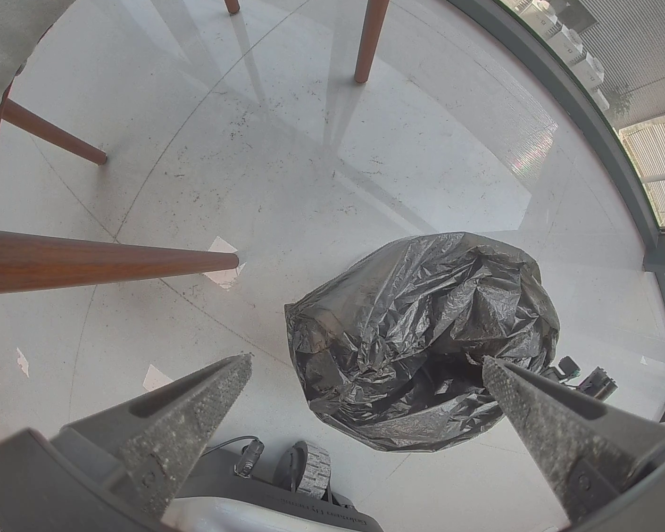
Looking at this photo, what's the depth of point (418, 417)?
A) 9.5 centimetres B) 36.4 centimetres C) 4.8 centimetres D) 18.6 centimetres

D

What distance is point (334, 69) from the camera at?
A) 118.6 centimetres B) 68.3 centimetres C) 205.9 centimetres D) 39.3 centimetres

D

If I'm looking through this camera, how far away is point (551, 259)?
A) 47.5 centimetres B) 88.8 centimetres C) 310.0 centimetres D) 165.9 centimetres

A

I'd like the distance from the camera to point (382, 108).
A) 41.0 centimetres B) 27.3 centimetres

A

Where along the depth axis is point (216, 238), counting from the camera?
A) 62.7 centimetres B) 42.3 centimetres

B

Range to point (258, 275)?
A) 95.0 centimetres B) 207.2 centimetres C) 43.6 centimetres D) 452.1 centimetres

C

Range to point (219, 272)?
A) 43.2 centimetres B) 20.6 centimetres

A

